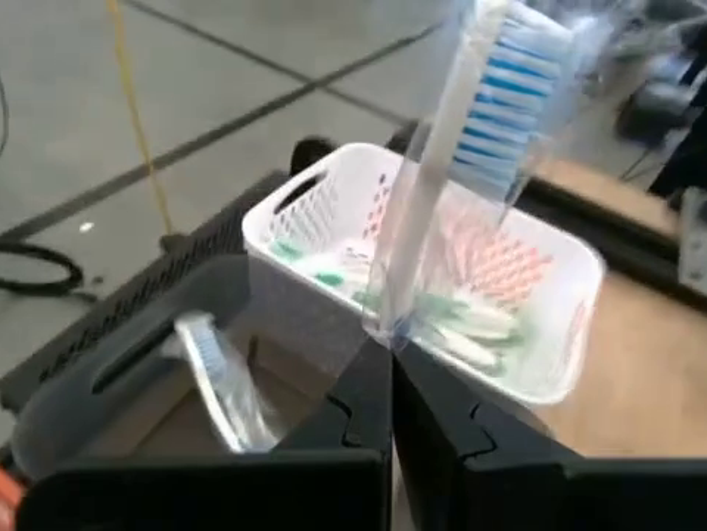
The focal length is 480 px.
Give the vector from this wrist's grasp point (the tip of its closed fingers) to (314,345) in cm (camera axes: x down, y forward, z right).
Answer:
(2.8, 17.8, -3.1)

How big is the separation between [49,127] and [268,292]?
2095 mm

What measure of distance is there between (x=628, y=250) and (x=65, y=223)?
5.225 ft

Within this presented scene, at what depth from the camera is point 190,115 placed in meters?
2.16

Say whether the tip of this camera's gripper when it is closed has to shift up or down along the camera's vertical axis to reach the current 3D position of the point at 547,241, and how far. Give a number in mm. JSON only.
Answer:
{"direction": "up", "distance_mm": 37}

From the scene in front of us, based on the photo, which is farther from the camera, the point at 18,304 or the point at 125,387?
the point at 18,304

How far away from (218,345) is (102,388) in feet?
0.18

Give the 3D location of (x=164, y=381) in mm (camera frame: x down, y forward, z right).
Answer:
(69, 279, -113)

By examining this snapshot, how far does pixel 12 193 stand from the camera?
5.187ft

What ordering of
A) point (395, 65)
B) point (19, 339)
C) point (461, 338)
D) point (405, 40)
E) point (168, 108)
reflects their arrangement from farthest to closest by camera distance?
point (405, 40) → point (395, 65) → point (168, 108) → point (19, 339) → point (461, 338)

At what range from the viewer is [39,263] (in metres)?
1.32

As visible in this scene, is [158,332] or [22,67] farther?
[22,67]

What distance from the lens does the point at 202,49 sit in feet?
8.87

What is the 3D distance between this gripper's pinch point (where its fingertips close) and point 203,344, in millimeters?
154

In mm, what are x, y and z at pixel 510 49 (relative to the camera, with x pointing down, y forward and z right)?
(-41, 91, 30)

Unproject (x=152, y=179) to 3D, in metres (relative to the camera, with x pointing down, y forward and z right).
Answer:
(-0.320, 1.754, -0.748)

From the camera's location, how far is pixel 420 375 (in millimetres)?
84

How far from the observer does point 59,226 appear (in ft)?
4.89

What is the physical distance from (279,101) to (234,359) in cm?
236.9

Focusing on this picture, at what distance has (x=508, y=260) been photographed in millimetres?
347

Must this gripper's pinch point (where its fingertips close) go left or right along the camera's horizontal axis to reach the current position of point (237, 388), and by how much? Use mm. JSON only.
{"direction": "left", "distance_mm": 65}

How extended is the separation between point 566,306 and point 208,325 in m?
0.22

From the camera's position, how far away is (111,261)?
4.663ft

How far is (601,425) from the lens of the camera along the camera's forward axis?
1.052 feet

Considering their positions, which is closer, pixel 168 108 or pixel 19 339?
pixel 19 339

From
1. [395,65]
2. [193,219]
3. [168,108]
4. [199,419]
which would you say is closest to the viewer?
[199,419]

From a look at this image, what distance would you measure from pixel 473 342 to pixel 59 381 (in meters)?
0.24
